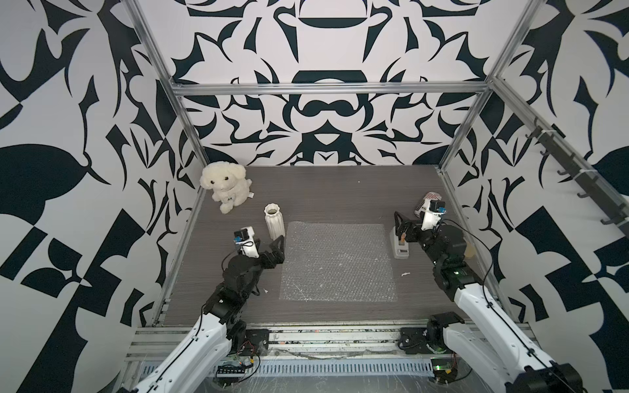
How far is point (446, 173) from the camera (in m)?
1.28
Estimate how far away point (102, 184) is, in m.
0.66
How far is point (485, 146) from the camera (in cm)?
97.7
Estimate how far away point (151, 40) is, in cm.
80.9
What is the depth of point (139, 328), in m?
0.79
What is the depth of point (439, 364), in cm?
72.7
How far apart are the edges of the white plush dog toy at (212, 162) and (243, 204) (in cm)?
22.2
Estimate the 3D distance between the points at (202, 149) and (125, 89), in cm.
45.4
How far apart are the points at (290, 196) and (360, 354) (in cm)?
64.5
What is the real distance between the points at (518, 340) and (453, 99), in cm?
87.5
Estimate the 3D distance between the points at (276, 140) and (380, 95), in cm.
49.1
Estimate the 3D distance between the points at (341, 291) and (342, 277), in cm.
4.9
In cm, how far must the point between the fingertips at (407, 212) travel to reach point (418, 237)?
11.5
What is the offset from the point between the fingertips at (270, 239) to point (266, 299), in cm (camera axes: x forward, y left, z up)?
2.9, 2.0, -21.2
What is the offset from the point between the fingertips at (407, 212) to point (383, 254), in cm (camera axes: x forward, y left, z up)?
12.7, 4.4, -16.8
